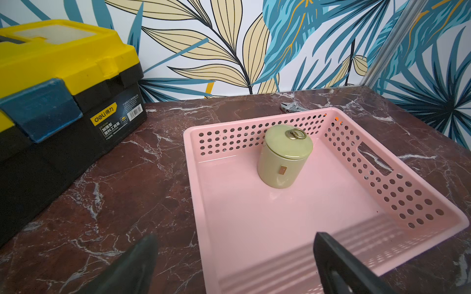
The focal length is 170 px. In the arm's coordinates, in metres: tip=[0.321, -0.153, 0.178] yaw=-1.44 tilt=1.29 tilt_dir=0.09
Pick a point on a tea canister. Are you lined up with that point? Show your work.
Tea canister: pixel (282, 160)
Going straight down, the gripper lands at: (220, 290)
Offset right in the picture ≈ 0.085 m
Offset up in the picture ≈ 0.140 m
Picture right, in the arm's axes = (cos(yaw), sin(yaw)) = (cos(-1.44), sin(-1.44)) = (0.130, -0.991)
Picture up, in the arm's axes = (-sin(yaw), cos(yaw)) = (0.991, 0.130)
Move = offset right · picture right + offset up · picture up = 0.085 · (0.130, -0.991) + 0.140 · (0.991, 0.130) = (0.150, -0.066) m
Target = tip + move = (0.321, -0.153) + (0.150, -0.066) = (0.471, -0.219) m
Distance to move = √(0.150² + (-0.066)²) = 0.164 m
Lined up (within 0.02 m)? 0.164 ≥ 0.02, so no
